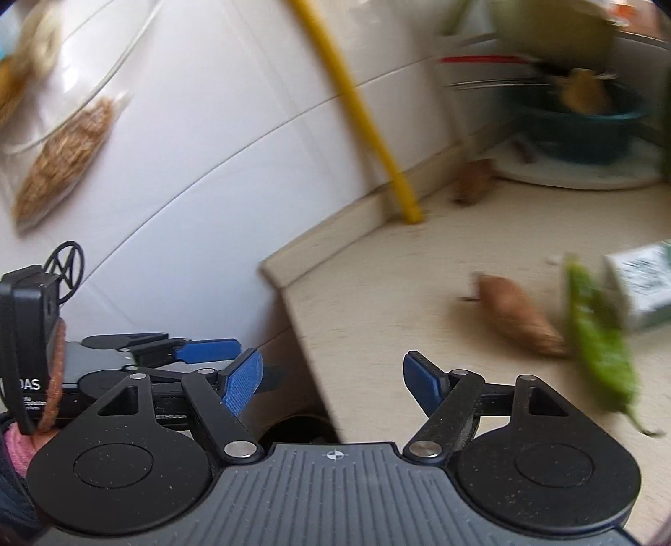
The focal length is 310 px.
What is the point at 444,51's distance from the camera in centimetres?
28.0

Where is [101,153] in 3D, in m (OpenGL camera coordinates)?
(-0.249, 0.140, -0.239)

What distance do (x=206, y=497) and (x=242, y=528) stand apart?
10 mm

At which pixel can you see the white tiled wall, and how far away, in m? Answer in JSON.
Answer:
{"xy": [209, 125], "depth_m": 0.274}

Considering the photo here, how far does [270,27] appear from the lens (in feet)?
0.767

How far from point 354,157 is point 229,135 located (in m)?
0.145

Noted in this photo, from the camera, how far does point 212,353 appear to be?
24.4 cm

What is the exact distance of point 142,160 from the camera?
26.4 cm

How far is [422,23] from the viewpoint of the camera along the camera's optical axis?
0.862ft

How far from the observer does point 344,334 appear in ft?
0.904

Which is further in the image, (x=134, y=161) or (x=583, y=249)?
(x=134, y=161)

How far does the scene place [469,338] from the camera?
21.9 centimetres

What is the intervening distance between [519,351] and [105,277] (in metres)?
0.437

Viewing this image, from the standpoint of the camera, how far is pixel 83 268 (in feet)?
0.955

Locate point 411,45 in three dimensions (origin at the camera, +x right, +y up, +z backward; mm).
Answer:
(89, 287, -284)

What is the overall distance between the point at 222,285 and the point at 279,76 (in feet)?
0.842

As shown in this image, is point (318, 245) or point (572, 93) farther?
point (318, 245)
